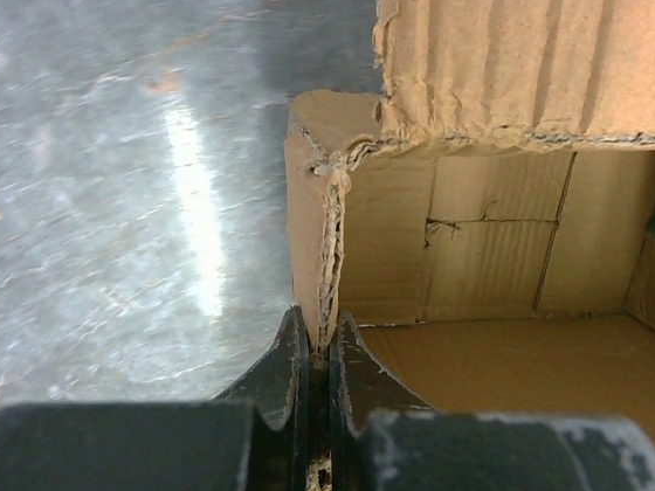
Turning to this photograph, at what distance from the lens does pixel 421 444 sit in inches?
1.24

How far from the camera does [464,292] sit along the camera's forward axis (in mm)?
284

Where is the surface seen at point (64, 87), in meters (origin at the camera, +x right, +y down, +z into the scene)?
(-0.140, -0.084, 0.245)

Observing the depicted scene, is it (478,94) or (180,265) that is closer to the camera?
(478,94)

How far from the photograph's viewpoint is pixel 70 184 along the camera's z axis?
264 mm

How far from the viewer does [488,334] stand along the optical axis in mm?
274

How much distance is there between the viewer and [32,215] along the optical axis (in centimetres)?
26.8

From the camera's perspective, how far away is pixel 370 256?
27.7cm

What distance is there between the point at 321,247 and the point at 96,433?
0.243 ft

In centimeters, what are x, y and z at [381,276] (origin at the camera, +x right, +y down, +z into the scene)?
(3.3, 1.9, 28.0)

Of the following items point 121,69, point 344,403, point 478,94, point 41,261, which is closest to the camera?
point 344,403

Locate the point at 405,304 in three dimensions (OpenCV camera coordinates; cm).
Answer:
(4.9, 3.7, 28.6)

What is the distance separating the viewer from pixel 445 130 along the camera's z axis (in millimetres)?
96

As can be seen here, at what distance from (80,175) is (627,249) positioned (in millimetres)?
332

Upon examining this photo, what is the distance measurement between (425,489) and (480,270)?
266mm

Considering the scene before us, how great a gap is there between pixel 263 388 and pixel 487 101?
0.239 feet

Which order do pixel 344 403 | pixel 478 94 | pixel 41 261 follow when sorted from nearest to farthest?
pixel 344 403 → pixel 478 94 → pixel 41 261

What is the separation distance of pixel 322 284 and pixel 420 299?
0.191 meters

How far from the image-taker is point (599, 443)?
3.2 cm

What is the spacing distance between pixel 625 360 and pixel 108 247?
312mm

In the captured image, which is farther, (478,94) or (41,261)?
(41,261)

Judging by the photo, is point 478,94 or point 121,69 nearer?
point 478,94

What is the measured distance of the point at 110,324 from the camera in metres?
0.302
